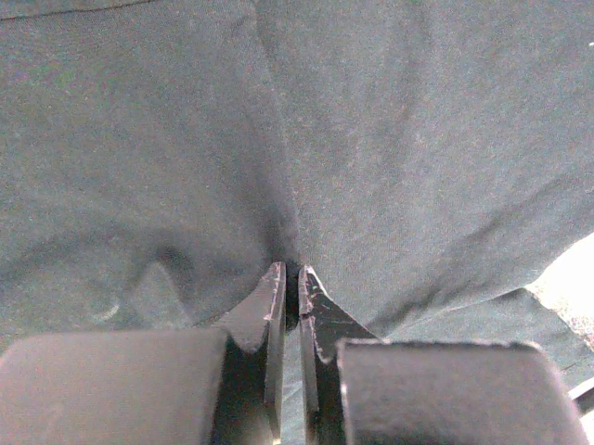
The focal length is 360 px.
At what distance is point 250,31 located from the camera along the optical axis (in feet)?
0.57

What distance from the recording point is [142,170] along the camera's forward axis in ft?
0.60

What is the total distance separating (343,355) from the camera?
0.04 meters

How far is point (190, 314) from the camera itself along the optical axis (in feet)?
0.66

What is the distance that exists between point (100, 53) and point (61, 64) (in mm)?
18

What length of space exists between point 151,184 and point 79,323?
0.288 ft

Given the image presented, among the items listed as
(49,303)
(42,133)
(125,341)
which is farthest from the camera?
(49,303)

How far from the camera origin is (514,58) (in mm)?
179

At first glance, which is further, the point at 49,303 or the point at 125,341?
the point at 49,303

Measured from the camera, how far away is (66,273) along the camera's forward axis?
191 millimetres

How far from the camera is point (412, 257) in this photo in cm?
22.9

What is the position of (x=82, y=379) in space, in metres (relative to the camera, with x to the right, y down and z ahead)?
(-0.022, 0.015, 0.036)

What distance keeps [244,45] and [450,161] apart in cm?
13.1

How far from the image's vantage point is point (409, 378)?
0.04 meters

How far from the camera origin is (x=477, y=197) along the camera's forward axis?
0.22m

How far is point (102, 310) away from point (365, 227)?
15.6cm

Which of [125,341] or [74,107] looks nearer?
[125,341]

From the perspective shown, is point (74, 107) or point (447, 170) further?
point (447, 170)

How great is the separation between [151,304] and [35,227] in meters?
0.07

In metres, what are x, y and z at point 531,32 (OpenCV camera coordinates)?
(0.114, -0.094, 0.175)

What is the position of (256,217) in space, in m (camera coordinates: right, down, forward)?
(-0.023, -0.005, 0.198)

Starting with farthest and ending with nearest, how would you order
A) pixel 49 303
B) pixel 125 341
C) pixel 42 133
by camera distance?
1. pixel 49 303
2. pixel 42 133
3. pixel 125 341

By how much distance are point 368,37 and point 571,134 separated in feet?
0.41
